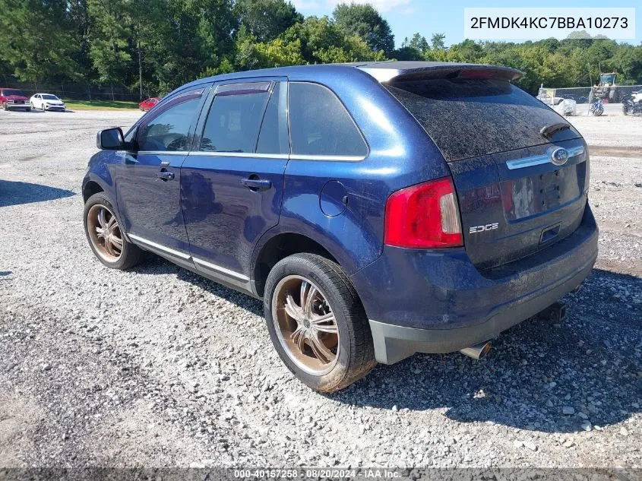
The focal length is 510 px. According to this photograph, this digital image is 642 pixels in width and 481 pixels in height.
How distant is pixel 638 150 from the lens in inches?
510

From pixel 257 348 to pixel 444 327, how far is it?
157 centimetres

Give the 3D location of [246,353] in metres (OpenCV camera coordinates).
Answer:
(-0.52, 0.79, 3.56)

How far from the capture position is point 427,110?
8.96 feet

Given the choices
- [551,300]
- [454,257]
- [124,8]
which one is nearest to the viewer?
[454,257]

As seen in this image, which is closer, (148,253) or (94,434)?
(94,434)

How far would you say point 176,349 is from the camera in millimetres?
3619

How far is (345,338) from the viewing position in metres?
2.78

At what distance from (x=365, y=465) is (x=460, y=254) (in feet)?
3.71

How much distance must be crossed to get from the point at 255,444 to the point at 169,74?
59.5 meters

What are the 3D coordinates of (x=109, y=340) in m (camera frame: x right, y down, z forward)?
(-1.55, 0.74, 3.74)

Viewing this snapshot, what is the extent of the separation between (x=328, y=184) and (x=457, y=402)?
4.81 ft

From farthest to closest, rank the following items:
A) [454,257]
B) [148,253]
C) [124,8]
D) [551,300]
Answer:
[124,8] → [148,253] → [551,300] → [454,257]

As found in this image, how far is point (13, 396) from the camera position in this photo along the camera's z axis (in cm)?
308

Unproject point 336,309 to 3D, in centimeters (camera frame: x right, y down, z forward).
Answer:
(8, 38, 278)

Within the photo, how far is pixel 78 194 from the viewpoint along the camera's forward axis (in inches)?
351

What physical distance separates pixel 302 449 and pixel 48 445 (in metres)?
1.32

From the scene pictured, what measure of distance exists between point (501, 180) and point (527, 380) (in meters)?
1.29

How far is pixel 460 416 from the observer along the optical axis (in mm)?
2836

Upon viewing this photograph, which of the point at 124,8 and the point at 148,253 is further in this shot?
the point at 124,8

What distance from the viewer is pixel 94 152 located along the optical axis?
14977 millimetres

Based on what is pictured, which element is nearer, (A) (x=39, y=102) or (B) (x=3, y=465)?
(B) (x=3, y=465)

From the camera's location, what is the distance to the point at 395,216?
2.49 meters
